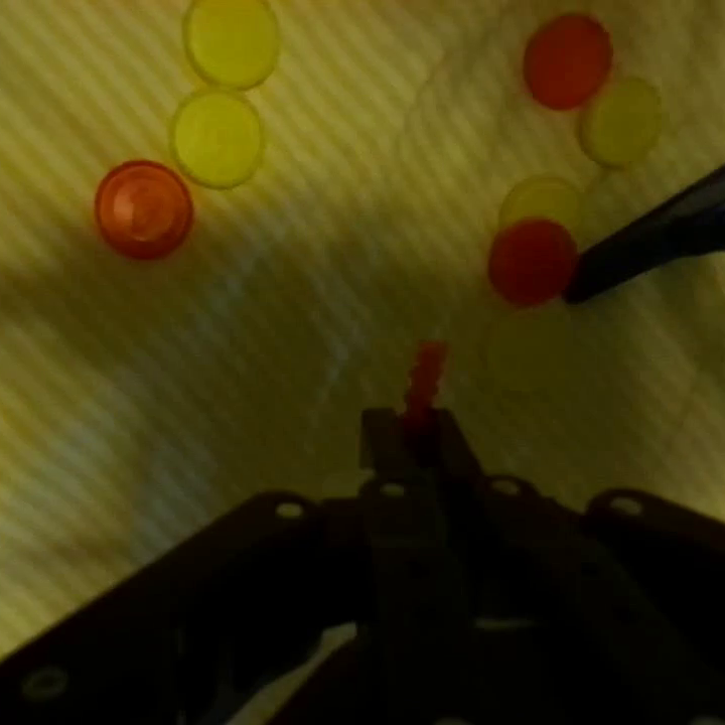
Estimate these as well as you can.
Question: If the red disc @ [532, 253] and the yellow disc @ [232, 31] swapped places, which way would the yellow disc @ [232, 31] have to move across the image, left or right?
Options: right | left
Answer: right

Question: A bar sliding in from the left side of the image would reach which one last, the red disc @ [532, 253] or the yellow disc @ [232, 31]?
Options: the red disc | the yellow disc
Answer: the red disc

